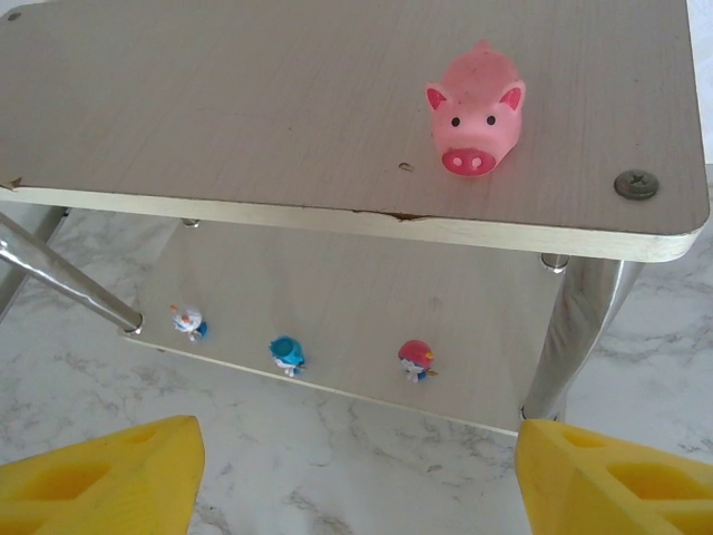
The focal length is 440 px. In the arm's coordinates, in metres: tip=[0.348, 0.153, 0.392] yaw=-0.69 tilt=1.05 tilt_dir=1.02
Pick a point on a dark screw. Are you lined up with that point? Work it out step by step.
Dark screw: pixel (635, 184)
Spot straight below the gripper: (382, 465)
Gap right in the picture ≈ 0.084 m
Gap up in the picture ≈ 0.079 m
Picture right, in the arm's axes = (cos(yaw), sin(yaw)) = (cos(-0.69), sin(-0.69)) = (0.771, -0.637)
Picture up, in the arm's axes = (-sin(yaw), cos(yaw)) = (0.637, 0.771)
Move = gap right × picture right + gap up × picture up = 0.084 × (0.771, -0.637) + 0.079 × (0.637, 0.771) = (0.115, 0.007) m
Target = tip + move = (0.348, 0.153) + (0.115, 0.007) = (0.463, 0.160) m
Distance to move = √(0.115² + 0.007²) = 0.115 m
Lined up (within 0.02 m)? 0.115 ≥ 0.02, so no
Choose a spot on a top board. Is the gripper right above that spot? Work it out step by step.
Top board: pixel (228, 110)
Spot straight below the gripper: (382, 465)
Gap right in the picture ≈ -0.073 m
Gap up in the picture ≈ 0.168 m
Picture right, in the arm's axes = (cos(yaw), sin(yaw)) = (cos(-0.69), sin(-0.69)) = (0.771, -0.637)
Picture up, in the arm's axes = (-sin(yaw), cos(yaw)) = (0.637, 0.771)
Move = gap right × picture right + gap up × picture up = -0.073 × (0.771, -0.637) + 0.168 × (0.637, 0.771) = (0.051, 0.176) m
Target = tip + move = (0.348, 0.153) + (0.051, 0.176) = (0.399, 0.329) m
Distance to move = √(0.051² + 0.176²) = 0.183 m
Lined up (within 0.02 m)? 0.183 ≥ 0.02, so no
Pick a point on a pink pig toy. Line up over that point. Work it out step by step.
Pink pig toy: pixel (476, 103)
Spot straight below the gripper: (382, 465)
Gap right in the picture ≈ 0.038 m
Gap up in the picture ≈ 0.101 m
Picture right, in the arm's axes = (cos(yaw), sin(yaw)) = (cos(-0.69), sin(-0.69)) = (0.771, -0.637)
Picture up, in the arm's axes = (-sin(yaw), cos(yaw)) = (0.637, 0.771)
Move = gap right × picture right + gap up × picture up = 0.038 × (0.771, -0.637) + 0.101 × (0.637, 0.771) = (0.094, 0.054) m
Target = tip + move = (0.348, 0.153) + (0.094, 0.054) = (0.442, 0.207) m
Distance to move = √(0.094² + 0.054²) = 0.108 m
Already lined up (within 0.02 m)? 0.108 ≥ 0.02, so no
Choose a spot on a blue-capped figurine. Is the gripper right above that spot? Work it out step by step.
Blue-capped figurine: pixel (285, 350)
Spot straight below the gripper: (382, 465)
Gap right in the picture ≈ -0.135 m
Gap up in the picture ≈ 0.151 m
Picture right, in the arm's axes = (cos(yaw), sin(yaw)) = (cos(-0.69), sin(-0.69)) = (0.771, -0.637)
Picture up, in the arm's axes = (-sin(yaw), cos(yaw)) = (0.637, 0.771)
Move = gap right × picture right + gap up × picture up = -0.135 × (0.771, -0.637) + 0.151 × (0.637, 0.771) = (-0.008, 0.202) m
Target = tip + move = (0.348, 0.153) + (-0.008, 0.202) = (0.340, 0.355) m
Distance to move = √((-0.008)² + 0.202²) = 0.202 m
Lined up (within 0.02 m)? 0.202 ≥ 0.02, so no
